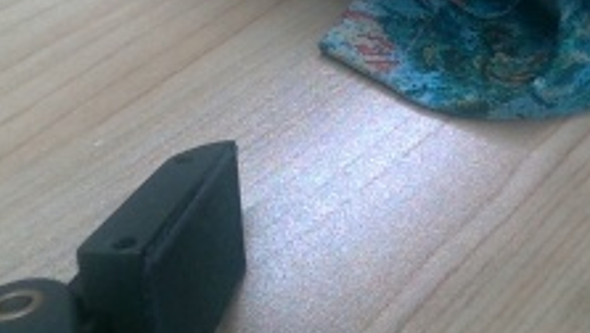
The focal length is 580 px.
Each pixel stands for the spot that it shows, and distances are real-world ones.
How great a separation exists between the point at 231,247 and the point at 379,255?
0.105ft

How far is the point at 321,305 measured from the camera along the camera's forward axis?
0.339 feet

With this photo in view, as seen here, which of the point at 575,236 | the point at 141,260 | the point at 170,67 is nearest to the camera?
the point at 141,260

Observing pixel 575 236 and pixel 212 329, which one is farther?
pixel 575 236

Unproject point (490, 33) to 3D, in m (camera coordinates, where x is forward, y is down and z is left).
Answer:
(0.132, -0.032, -0.047)

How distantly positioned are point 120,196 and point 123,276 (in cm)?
5.3

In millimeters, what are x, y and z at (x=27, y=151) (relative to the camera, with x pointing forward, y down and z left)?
(119, -3, 51)

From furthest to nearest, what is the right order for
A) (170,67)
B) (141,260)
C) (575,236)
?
(170,67) → (575,236) → (141,260)

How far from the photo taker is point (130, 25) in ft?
0.441

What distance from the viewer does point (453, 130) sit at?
12.0 cm

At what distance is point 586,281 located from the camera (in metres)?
0.103

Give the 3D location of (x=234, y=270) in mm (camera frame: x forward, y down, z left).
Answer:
(100, 18, 10)

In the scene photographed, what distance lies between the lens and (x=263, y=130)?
0.396 feet

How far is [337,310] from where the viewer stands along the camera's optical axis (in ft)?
0.337

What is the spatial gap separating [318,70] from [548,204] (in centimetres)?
5.7

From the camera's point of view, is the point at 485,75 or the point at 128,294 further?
the point at 485,75

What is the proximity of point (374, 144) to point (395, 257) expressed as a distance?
0.025 meters

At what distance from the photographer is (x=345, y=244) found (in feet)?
0.356

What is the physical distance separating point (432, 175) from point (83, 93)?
0.074 m

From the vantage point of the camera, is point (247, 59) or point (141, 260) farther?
point (247, 59)

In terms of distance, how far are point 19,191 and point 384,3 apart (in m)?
0.086

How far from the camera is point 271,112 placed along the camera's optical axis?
0.402 ft

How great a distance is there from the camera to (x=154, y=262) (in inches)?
2.55
